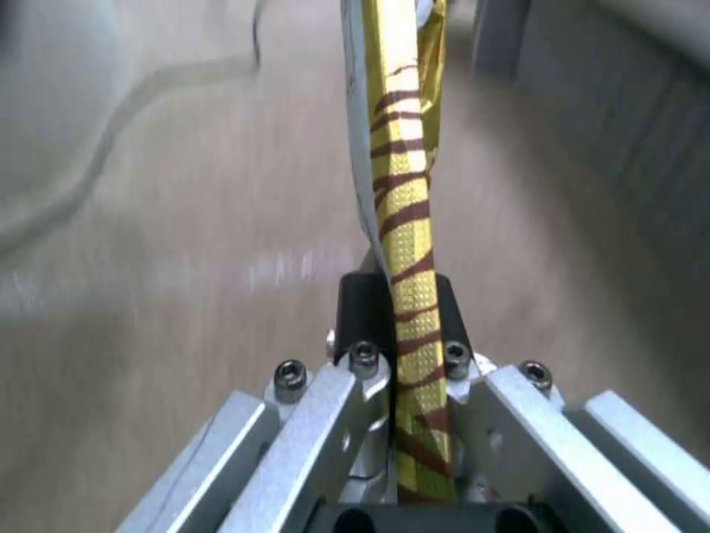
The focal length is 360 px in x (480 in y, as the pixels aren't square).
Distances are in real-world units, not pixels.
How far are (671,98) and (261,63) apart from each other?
0.713 meters

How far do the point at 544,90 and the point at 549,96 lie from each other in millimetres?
14

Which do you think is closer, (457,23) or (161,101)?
(161,101)

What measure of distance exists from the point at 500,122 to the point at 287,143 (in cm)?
39.6

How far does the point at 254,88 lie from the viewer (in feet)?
2.351

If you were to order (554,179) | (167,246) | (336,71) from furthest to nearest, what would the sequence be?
(336,71) → (554,179) → (167,246)

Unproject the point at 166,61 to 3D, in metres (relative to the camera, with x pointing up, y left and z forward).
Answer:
(0.324, 0.403, 0.764)

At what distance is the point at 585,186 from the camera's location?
22.80 inches

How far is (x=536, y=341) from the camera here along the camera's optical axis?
0.410 meters

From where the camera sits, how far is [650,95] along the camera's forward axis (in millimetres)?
515

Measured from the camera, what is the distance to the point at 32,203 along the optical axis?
1.641 feet

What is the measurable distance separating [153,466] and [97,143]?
46.2 cm

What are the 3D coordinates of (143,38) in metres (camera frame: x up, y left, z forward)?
(0.382, 0.480, 0.812)

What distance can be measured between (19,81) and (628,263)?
1.058 m

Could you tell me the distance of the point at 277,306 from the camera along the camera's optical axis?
1.396 ft

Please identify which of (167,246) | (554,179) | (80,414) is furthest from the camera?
(554,179)

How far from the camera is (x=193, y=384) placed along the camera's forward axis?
1.202ft

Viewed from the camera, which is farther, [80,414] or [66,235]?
[66,235]

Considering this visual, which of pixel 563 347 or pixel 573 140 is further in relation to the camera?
pixel 573 140

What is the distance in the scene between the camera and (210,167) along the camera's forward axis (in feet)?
1.862

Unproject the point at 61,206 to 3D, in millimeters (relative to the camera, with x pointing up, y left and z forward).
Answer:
(61, 410, 500)

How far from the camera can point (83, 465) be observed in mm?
319

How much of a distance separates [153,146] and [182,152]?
0.050 meters
